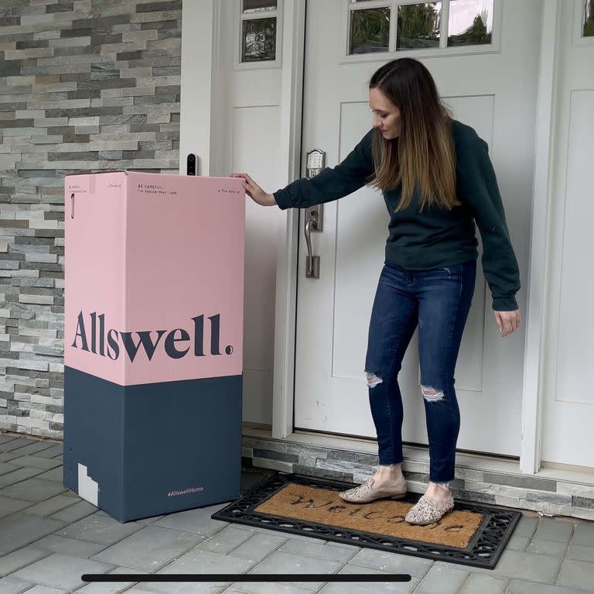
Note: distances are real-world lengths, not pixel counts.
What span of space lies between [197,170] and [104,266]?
0.70 metres

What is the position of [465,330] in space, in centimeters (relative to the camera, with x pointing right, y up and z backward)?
(60, -12, -271)

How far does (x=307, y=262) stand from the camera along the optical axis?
2.92m

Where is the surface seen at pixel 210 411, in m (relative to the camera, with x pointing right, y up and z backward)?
(-0.29, -0.38, -2.51)

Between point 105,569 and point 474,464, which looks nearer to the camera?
point 105,569

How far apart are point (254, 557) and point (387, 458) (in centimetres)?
66

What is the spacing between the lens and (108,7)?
3064 millimetres

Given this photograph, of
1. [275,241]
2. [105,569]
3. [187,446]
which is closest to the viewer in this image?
[105,569]

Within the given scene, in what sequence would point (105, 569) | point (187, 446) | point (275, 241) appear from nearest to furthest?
point (105, 569) → point (187, 446) → point (275, 241)

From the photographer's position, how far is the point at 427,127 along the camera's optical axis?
229 cm

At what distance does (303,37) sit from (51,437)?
198cm

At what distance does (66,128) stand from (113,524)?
5.52ft

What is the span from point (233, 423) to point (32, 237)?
1354 mm

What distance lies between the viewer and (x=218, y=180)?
248cm

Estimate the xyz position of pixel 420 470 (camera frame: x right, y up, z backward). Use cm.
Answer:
(44, -61, -268)

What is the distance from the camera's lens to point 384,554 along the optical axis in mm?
2186

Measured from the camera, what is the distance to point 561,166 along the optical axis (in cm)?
253

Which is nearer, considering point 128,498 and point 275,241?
point 128,498

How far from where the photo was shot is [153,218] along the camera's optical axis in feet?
7.67

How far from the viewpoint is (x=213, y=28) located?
2889mm

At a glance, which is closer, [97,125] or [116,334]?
[116,334]

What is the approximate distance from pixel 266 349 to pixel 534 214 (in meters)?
1.17

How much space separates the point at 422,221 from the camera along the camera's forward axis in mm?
2383
